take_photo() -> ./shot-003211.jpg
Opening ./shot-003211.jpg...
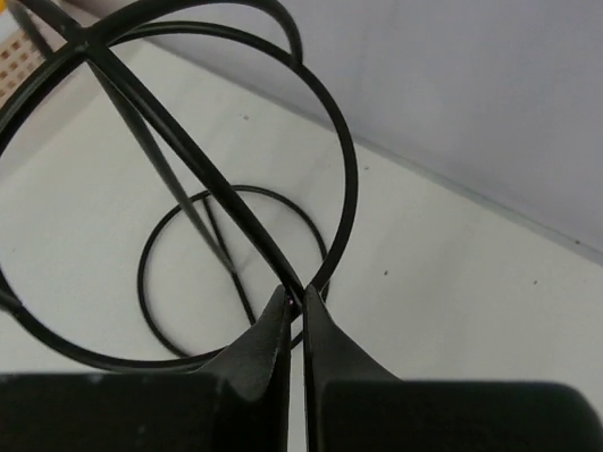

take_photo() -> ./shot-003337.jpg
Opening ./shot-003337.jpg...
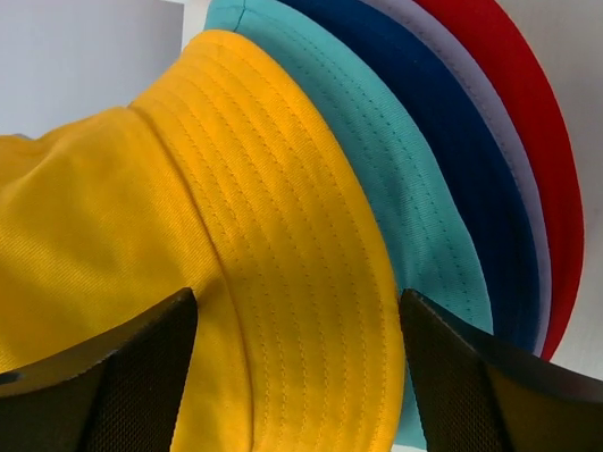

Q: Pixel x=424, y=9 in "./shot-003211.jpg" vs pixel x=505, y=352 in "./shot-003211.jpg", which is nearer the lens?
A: pixel x=424, y=9 in "./shot-003211.jpg"
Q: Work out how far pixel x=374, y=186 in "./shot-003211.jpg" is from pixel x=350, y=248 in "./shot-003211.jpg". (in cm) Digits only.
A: 5.7
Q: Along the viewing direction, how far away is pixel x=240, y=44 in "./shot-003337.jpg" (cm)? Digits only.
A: 14.8
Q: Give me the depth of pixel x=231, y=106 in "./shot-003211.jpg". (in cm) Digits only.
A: 39.8
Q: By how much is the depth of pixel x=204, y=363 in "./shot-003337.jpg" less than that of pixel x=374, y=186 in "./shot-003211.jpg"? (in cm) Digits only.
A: 22.1
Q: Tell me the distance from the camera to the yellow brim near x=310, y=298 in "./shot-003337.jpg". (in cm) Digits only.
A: 14.0
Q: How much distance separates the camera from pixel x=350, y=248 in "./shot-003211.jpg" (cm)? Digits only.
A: 34.6
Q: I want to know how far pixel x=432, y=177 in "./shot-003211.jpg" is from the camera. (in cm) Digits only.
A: 37.0
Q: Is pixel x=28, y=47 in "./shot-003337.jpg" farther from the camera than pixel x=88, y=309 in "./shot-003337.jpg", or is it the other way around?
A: pixel x=28, y=47 in "./shot-003337.jpg"
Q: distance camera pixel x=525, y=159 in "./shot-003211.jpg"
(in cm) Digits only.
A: 31.1
